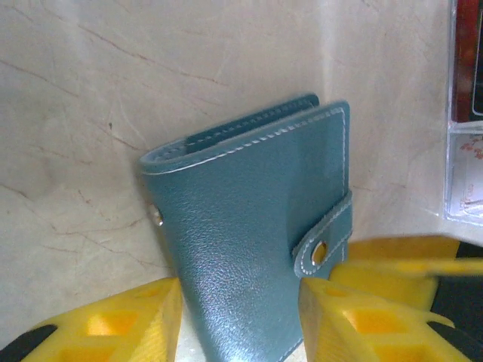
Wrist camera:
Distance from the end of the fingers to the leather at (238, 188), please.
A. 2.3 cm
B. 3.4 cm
B
